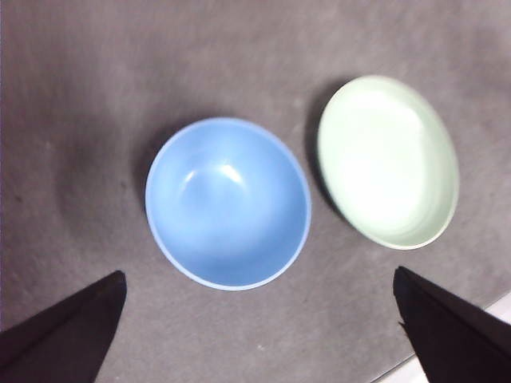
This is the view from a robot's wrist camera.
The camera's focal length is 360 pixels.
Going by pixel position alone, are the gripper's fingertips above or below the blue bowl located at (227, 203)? below
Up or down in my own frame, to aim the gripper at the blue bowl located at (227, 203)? down
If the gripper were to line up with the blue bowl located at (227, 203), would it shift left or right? left
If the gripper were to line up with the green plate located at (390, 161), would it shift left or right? right
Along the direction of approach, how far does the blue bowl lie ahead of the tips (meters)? 0.202 m
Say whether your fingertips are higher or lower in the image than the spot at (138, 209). lower
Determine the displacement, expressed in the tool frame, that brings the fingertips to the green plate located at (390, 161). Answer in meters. right 0.152 m / down 0.046 m / forward 0.313 m
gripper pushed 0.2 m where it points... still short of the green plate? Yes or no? yes
